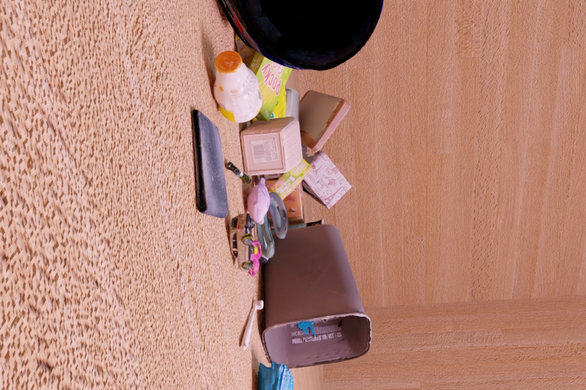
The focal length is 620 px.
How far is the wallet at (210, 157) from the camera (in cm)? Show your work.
Edge pixels: (203, 114), (212, 216)
Real size across the line of sight ≈ 12.2 cm
Apparent size = √((212 - 203)² + (216 - 114)²) = 102 px
Depth = focal length · real size / apparent size = 620 · 12.2 / 102 = 74.2 cm
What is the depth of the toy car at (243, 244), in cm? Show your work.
Edge pixels: (245, 213), (251, 275)
Real size across the line of sight ≈ 8.9 cm
Apparent size = √((251 - 245)² + (275 - 213)²) = 62 px
Depth = focal length · real size / apparent size = 620 · 8.9 / 62 = 89.0 cm
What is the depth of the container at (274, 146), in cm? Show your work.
Edge pixels: (240, 146), (301, 146)
Real size across the line of sight ≈ 10.7 cm
Apparent size = 301 - 240 = 61 px
Depth = focal length · real size / apparent size = 620 · 10.7 / 61 = 108.8 cm
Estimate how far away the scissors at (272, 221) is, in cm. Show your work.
Edge pixels: (282, 198), (260, 261)
Real size across the line of sight ≈ 12.0 cm
Apparent size = √((282 - 260)² + (261 - 198)²) = 67 px
Depth = focal length · real size / apparent size = 620 · 12.0 / 67 = 111.0 cm
